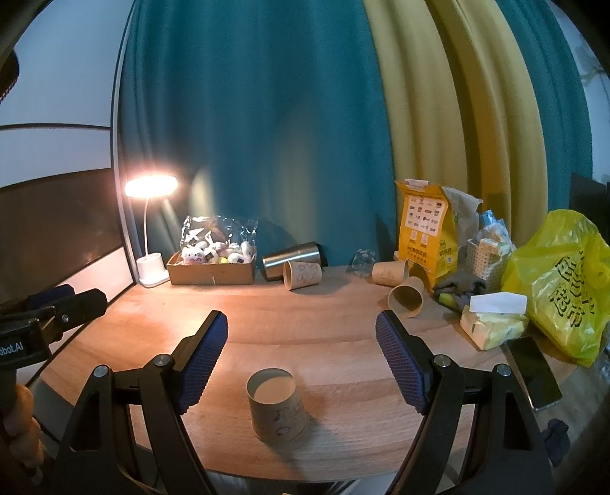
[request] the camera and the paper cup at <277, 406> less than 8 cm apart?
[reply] No.
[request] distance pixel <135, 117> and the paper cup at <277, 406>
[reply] About 77.6 cm.
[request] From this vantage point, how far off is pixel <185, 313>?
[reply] About 48.1 cm.
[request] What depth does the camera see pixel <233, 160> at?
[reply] About 61.2 cm.
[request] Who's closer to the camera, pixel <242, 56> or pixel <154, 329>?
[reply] Pixel <154, 329>.
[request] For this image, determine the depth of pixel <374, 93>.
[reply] About 55.4 cm.
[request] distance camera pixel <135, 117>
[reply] About 48.1 cm.
